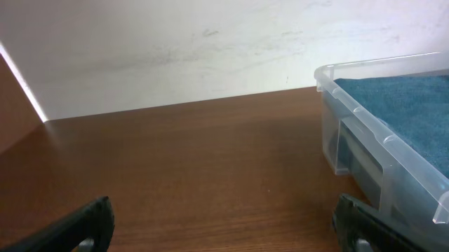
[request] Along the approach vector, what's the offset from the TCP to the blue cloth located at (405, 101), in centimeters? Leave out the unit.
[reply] 20.2
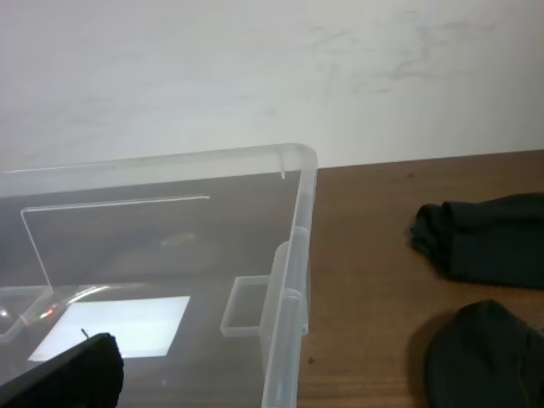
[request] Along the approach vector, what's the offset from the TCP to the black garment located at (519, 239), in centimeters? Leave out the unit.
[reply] 24.4
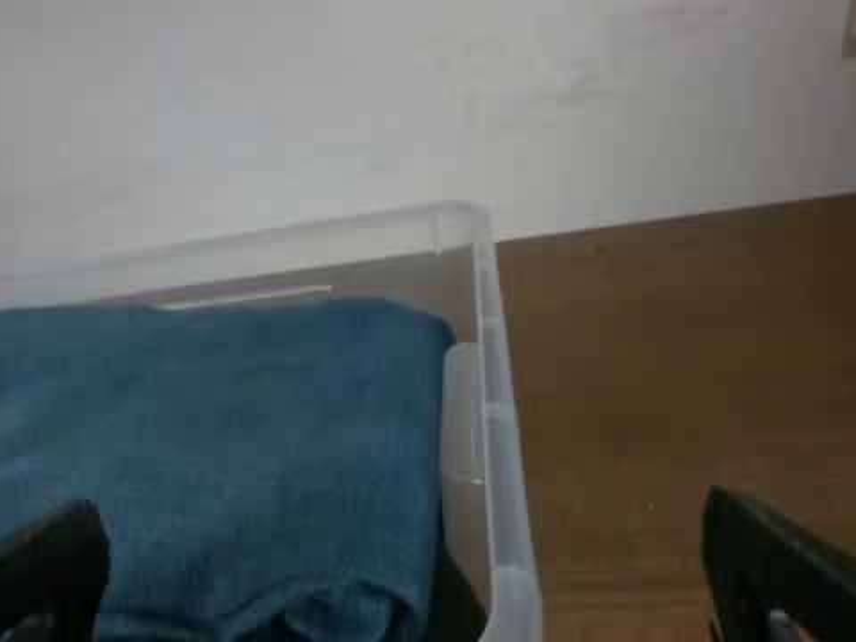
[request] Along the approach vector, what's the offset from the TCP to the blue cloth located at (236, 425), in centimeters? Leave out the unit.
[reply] 13.3
